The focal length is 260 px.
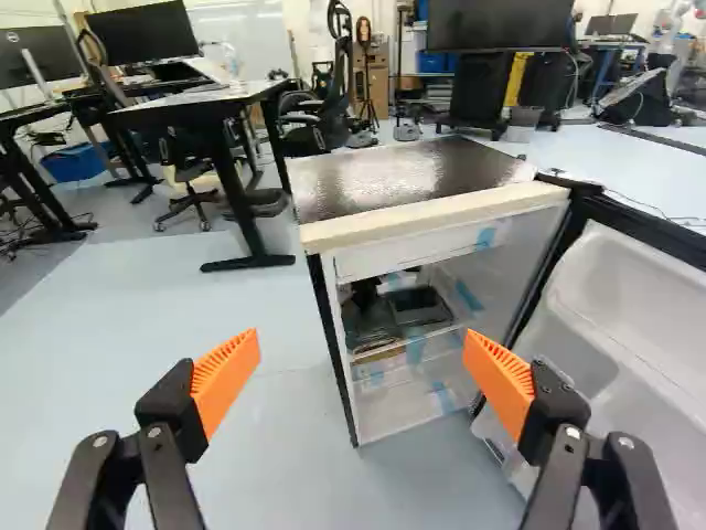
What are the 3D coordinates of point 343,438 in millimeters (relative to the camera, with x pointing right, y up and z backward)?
(-63, -506, -826)

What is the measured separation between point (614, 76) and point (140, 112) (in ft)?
23.91

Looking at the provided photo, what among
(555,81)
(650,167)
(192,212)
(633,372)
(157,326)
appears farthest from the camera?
(555,81)

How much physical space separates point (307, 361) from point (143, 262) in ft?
4.39

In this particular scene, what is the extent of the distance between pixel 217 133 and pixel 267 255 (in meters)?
0.66

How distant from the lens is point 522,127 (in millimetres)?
3291

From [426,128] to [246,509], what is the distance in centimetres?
446.5

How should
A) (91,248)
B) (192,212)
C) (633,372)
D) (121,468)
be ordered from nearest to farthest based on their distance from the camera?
1. (121,468)
2. (633,372)
3. (91,248)
4. (192,212)

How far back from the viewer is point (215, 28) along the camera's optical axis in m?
3.29

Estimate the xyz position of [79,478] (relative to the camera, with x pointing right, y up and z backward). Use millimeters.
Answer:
(-95, -67, -83)

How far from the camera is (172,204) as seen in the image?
2.13 m

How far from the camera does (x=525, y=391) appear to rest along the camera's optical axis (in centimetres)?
12.2

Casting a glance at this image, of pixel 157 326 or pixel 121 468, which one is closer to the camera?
pixel 121 468

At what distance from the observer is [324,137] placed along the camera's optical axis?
1.65 meters

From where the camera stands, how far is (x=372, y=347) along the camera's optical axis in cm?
74.8

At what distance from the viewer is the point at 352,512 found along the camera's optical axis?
686 mm

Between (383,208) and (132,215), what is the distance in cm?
264.3

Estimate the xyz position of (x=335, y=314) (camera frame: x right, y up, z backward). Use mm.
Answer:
(-48, -64, -455)

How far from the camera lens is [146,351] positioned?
42.47 inches

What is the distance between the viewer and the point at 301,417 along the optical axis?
860 millimetres

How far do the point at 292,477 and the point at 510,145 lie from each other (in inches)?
161.28

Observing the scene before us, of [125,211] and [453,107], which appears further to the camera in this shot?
[453,107]

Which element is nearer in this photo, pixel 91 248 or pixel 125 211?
pixel 91 248
